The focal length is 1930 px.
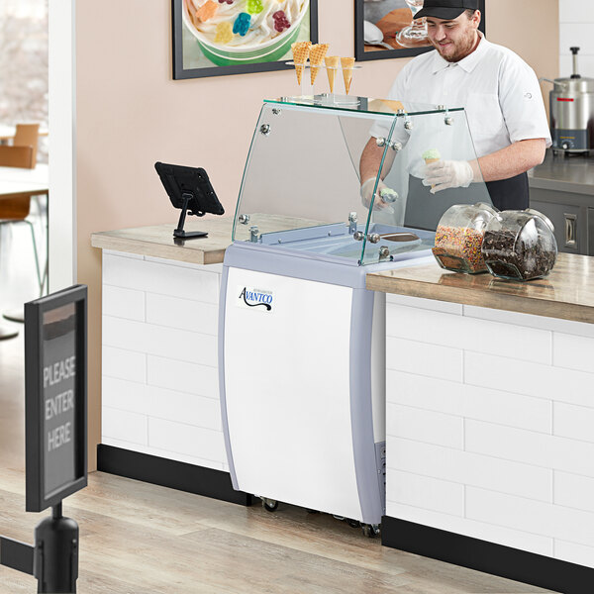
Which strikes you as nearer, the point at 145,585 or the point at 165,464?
the point at 145,585

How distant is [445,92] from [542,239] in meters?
1.33

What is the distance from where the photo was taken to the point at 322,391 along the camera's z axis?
547 cm

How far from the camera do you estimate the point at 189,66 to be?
667 cm

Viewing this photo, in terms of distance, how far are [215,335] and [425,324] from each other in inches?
41.5

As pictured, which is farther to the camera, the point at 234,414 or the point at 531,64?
the point at 531,64

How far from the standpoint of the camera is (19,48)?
15.5 m

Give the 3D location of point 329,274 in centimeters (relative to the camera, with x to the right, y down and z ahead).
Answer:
(9, -6, 535)

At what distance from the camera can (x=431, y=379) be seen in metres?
5.23

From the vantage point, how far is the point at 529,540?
5.05 meters

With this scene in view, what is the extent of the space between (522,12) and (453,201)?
338 cm

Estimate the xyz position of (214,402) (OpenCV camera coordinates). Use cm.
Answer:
(-26, 34, 614)

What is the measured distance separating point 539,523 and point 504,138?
4.99 feet

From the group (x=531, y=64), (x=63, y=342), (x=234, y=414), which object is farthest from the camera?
(x=531, y=64)

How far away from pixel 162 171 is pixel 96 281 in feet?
1.90

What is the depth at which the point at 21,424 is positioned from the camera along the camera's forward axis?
7.60 metres

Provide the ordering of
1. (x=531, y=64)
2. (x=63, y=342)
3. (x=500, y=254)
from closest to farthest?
(x=63, y=342) → (x=500, y=254) → (x=531, y=64)

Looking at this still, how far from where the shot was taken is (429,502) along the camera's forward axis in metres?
5.34

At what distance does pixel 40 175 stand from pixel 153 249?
15.2ft

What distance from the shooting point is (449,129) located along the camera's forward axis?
5439mm

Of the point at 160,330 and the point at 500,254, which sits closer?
the point at 500,254

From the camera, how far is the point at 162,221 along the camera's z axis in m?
6.74

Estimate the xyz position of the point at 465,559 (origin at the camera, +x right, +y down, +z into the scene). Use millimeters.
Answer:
(462, 719, 5273)
